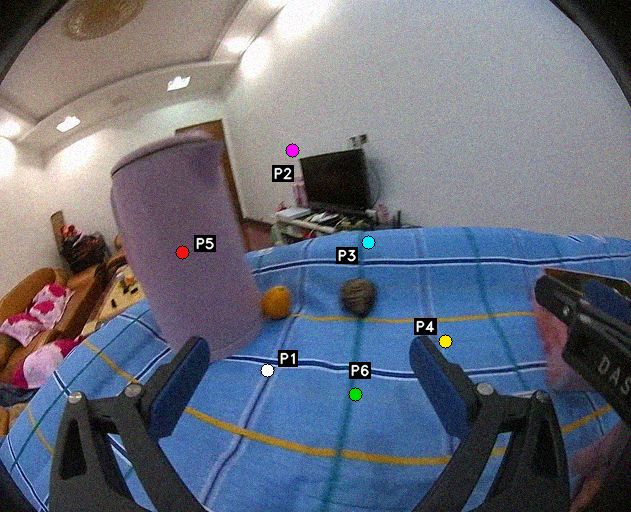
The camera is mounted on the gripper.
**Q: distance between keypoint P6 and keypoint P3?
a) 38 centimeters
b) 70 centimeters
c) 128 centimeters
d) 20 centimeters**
d

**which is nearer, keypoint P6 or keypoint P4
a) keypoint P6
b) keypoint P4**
a

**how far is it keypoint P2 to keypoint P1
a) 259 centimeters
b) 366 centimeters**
a

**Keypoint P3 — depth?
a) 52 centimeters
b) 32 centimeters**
b

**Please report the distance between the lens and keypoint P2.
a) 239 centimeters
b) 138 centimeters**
a

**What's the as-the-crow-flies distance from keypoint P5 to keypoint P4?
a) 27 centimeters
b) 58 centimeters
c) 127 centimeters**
a

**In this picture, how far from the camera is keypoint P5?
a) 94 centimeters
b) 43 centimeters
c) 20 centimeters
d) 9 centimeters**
c

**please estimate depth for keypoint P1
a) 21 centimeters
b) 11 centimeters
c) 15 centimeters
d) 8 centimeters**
a

